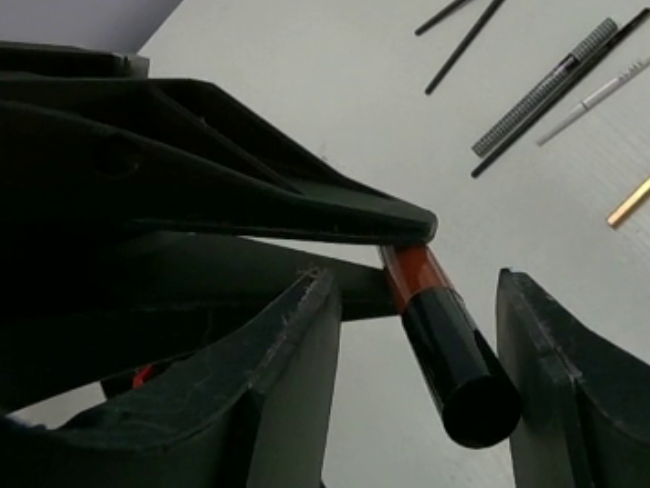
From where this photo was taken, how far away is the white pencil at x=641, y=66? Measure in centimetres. 43.5 cm
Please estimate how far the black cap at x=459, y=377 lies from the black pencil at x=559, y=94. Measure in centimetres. 39.1 cm
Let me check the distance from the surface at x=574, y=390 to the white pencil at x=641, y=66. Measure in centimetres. 41.6 cm
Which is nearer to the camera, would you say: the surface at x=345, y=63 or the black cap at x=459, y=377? the black cap at x=459, y=377
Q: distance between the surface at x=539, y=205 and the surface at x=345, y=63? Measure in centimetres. 21.8 cm
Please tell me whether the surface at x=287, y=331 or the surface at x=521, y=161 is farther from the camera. the surface at x=521, y=161
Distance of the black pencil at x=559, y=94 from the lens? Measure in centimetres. 46.6 cm
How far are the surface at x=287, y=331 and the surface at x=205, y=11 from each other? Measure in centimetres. 66.2 cm
